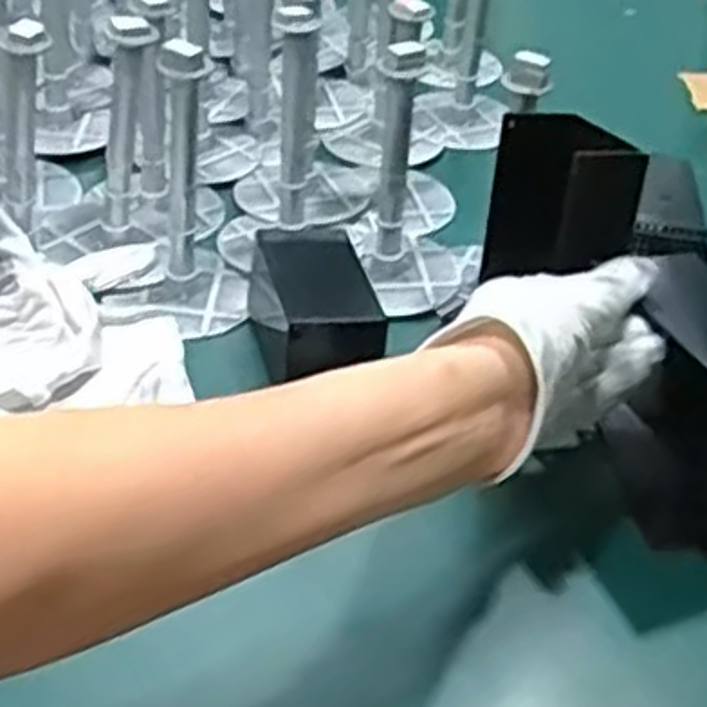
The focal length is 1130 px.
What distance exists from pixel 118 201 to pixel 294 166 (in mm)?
113

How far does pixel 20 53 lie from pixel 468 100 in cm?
40.6

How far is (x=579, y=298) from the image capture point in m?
0.487

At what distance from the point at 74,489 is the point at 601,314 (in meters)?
0.262

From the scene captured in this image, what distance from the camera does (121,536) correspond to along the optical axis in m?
0.334

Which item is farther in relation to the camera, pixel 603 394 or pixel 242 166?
pixel 242 166

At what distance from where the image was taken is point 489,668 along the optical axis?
1.633ft

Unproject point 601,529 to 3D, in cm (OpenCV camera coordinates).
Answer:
(12.5, 8.8, 56.9)

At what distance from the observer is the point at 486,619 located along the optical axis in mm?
515

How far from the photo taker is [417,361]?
1.373ft

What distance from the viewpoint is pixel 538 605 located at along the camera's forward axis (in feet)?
1.715

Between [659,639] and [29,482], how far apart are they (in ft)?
1.046

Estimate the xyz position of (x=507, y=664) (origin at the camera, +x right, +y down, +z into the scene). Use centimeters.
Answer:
(6.8, 13.7, 50.0)

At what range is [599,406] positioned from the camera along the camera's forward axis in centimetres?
50.5

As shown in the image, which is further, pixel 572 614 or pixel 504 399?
pixel 572 614

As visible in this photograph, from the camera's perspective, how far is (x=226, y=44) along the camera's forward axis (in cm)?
94.1

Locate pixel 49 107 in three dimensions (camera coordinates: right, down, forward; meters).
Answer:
(-0.218, -0.177, 0.804)

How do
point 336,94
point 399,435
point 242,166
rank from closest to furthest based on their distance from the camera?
point 399,435 < point 242,166 < point 336,94

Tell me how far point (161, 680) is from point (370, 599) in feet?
0.330

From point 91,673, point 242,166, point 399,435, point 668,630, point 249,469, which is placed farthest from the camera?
point 242,166

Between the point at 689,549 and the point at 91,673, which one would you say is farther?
the point at 689,549

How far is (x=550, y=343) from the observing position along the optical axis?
442mm

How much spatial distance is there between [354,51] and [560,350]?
54.4cm
